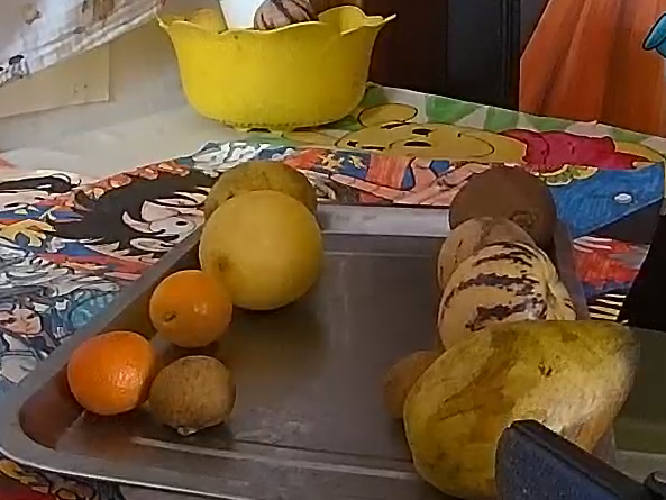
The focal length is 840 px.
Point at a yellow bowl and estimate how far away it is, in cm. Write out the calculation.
Pixel: (299, 76)
Opposite edges: (180, 72), (369, 66)
Size in pixels = sqrt((369 - 180)**2 + (72 - 66)**2) = 189 px
True size ~ 16.8 cm
Depth = focal length * true size / size in pixels = 840 * 16.8 / 189 = 74.7 cm
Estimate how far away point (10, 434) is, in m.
0.262
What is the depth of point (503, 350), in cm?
22.4
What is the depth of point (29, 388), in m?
0.292
